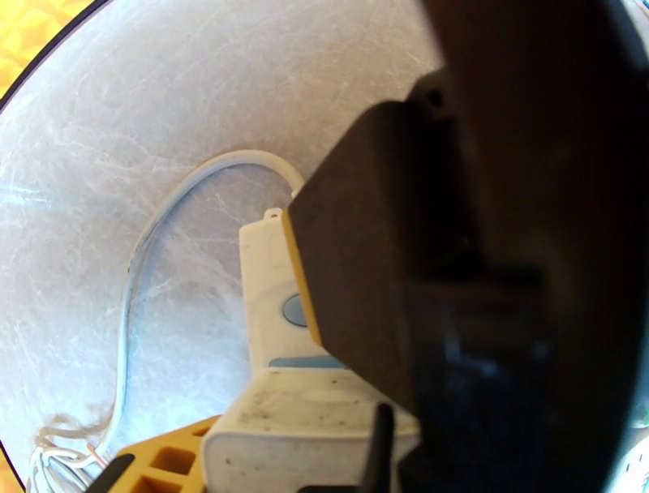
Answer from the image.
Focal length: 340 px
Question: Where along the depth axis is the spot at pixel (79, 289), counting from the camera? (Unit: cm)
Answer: Maybe 18.1 cm.

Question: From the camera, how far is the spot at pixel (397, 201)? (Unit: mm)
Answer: The camera is 58 mm from the spot at pixel (397, 201).

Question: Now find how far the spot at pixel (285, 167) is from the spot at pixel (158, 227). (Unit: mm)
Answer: That's roughly 77 mm.

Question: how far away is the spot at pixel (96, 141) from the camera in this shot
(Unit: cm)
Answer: Close to 17.6 cm.

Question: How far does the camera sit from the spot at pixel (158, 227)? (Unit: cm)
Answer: That's 16.8 cm.

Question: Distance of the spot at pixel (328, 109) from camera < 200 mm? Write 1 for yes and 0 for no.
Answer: 1

